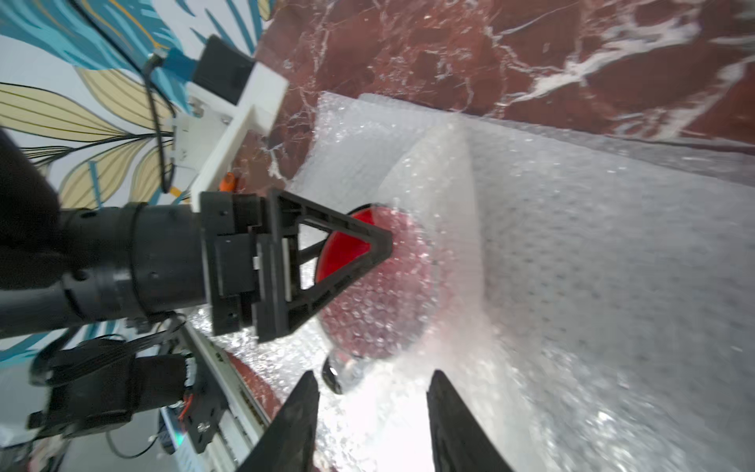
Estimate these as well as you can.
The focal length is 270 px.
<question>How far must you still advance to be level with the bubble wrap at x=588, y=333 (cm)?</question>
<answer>6.3 centimeters</answer>
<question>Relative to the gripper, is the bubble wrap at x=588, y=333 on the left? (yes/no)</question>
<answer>No</answer>
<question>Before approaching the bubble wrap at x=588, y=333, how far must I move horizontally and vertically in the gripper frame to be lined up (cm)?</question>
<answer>Right 13.8 centimeters, then down 4.2 centimeters</answer>
